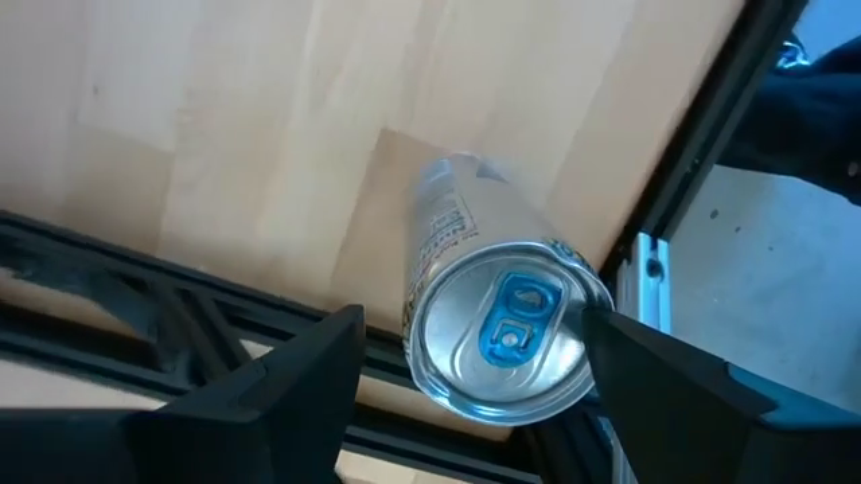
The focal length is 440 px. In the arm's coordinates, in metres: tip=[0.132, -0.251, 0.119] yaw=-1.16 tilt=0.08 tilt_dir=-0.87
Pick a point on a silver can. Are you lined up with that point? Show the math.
Silver can: at (506, 330)
Going straight down, the gripper lands at: (473, 318)
Gap right in the image ≈ 0.009 m
Gap up in the image ≈ -0.004 m
Image right, in the arm's axes = (cos(yaw), sin(yaw)) = (cos(-1.16), sin(-1.16)) = (0.399, -0.917)
Image up, in the arm's axes = (-sin(yaw), cos(yaw)) = (0.917, 0.399)
Move = gap right · image right + gap up · image up = 0.009 · (0.399, -0.917) + (-0.004) · (0.917, 0.399) = (0.000, -0.010) m
New position = tip + move = (0.132, -0.251) + (0.000, -0.010) = (0.132, -0.261) m
Distance to move = √(0.000² + (-0.010)²) = 0.010 m
Lined up (within 0.02 m)? 0.010 < 0.02, so yes
